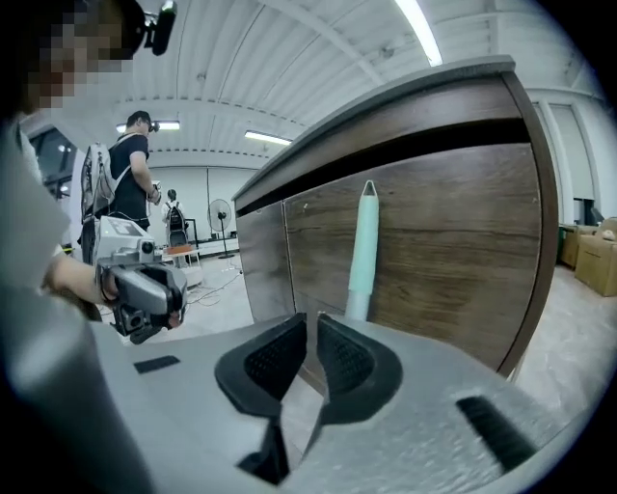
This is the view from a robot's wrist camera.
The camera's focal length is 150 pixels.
the handle at (363, 251) depth estimate	15 cm.
the point at (436, 204) camera depth	12 cm.
estimated depth of the point at (390, 295)	16 cm.
